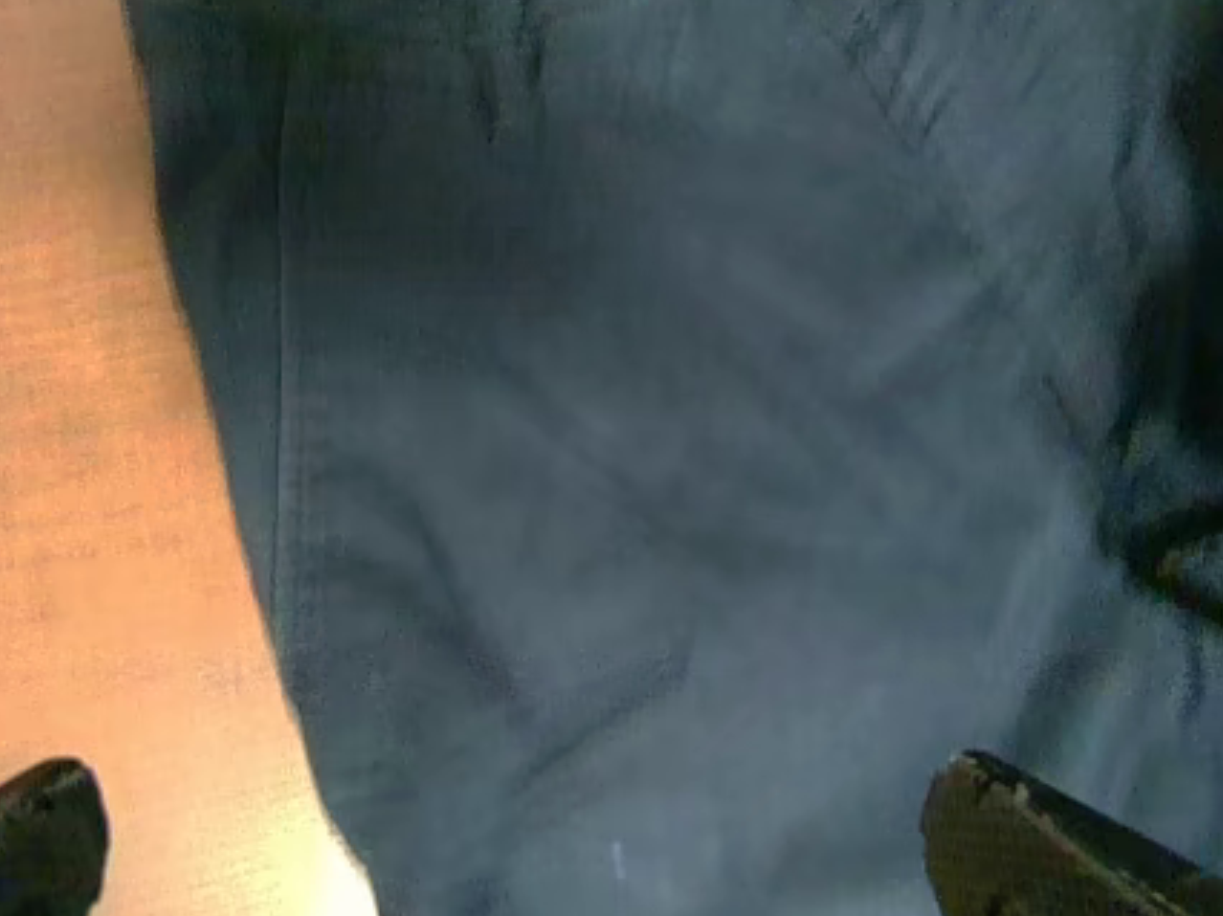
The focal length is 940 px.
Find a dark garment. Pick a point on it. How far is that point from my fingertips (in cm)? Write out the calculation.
Where the fingertips would meet: pixel (509, 807), depth ≈ 9.5 cm
Dark garment: pixel (673, 245), depth ≈ 27.7 cm
Ahead = object depth - fingertip depth = 27.7 - 9.5 = 18.2 cm
Right of the fingertips ≈ 4.7 cm
Down from the fingertips ≈ -10.2 cm
Distance = √(ahead² + right² + down²) = √(18.2² + 4.7² + (-10.2)²) = 21.4 cm
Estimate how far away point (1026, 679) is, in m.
0.286
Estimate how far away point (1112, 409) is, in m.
0.297
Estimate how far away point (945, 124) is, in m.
0.294
